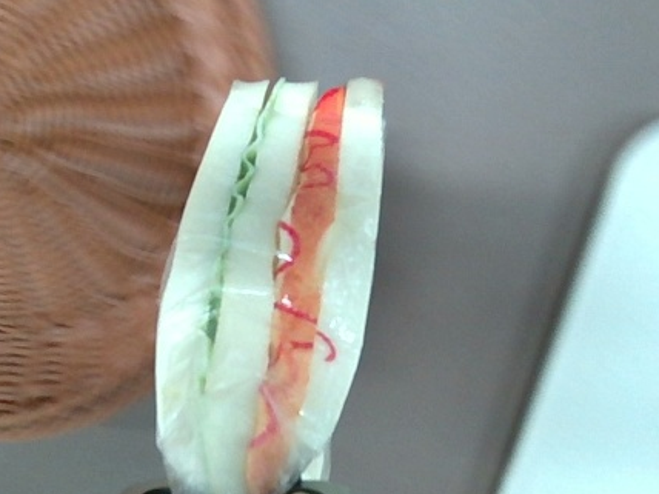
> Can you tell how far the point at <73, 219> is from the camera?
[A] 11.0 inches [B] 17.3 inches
A
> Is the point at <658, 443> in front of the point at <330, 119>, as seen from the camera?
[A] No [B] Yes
A
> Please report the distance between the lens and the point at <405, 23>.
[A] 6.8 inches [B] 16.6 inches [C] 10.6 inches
C
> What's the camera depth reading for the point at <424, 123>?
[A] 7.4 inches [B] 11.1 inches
B
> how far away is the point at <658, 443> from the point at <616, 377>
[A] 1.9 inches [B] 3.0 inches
A
